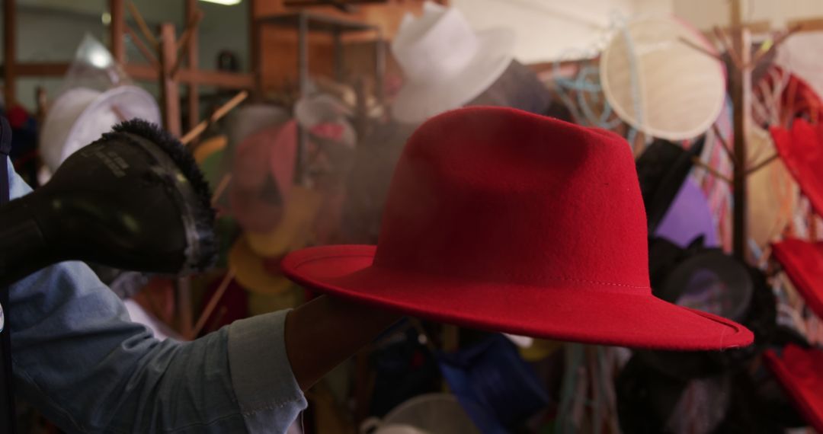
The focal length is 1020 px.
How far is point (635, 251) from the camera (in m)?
0.783
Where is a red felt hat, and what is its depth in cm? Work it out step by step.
Position in the image: (516, 238)
Opposite edges: (289, 255), (750, 333)
Size in pixels = sqrt((750 - 289)**2 + (333 - 255)**2) = 468 px
True size ~ 35.2 cm
Depth = focal length * true size / size in pixels = 1020 * 35.2 / 468 = 76.7 cm
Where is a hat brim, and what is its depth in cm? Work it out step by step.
Position in the image: (515, 304)
Opposite edges: (281, 265), (752, 340)
Size in pixels = sqrt((752 - 281)**2 + (340 - 265)**2) = 477 px
True size ~ 34.8 cm
Depth = focal length * true size / size in pixels = 1020 * 34.8 / 477 = 74.4 cm
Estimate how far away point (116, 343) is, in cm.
82.1
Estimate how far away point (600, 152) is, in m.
0.772
